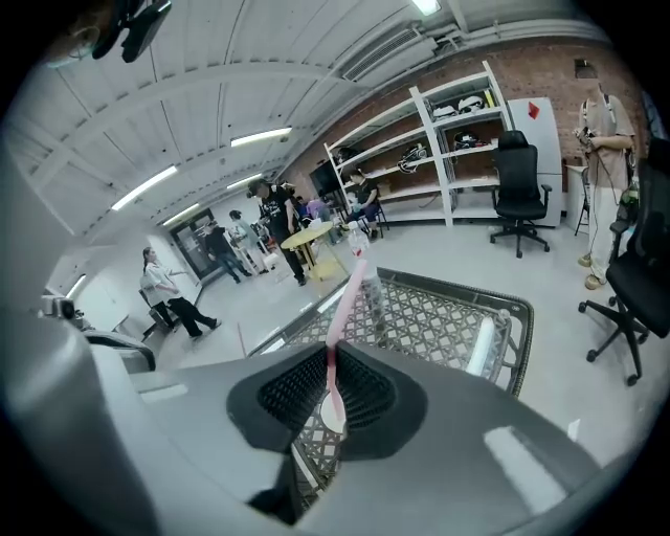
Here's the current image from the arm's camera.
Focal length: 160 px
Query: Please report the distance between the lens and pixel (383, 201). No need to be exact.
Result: 3.31 m
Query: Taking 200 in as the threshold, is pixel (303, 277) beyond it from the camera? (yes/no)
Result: no
